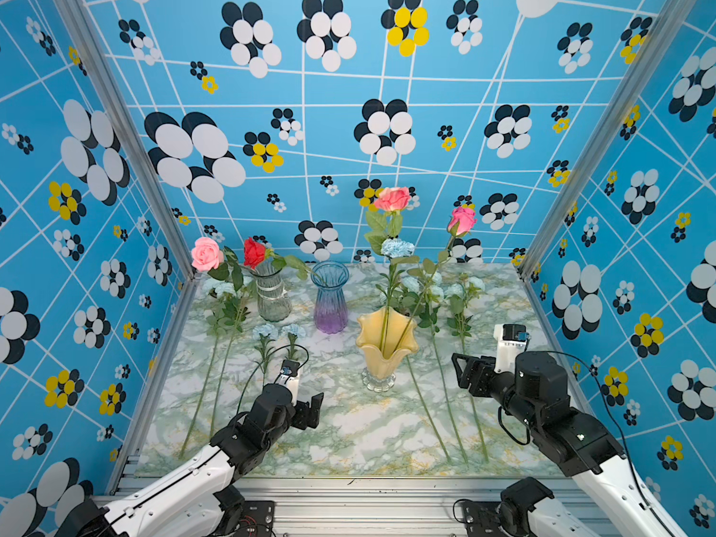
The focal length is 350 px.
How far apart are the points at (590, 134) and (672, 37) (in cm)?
22.0
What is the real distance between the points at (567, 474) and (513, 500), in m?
0.202
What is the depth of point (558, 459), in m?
0.495
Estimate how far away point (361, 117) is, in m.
0.883
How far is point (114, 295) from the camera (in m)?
0.871
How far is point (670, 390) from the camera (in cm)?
72.8
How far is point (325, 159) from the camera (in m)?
0.961
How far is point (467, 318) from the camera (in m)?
1.088
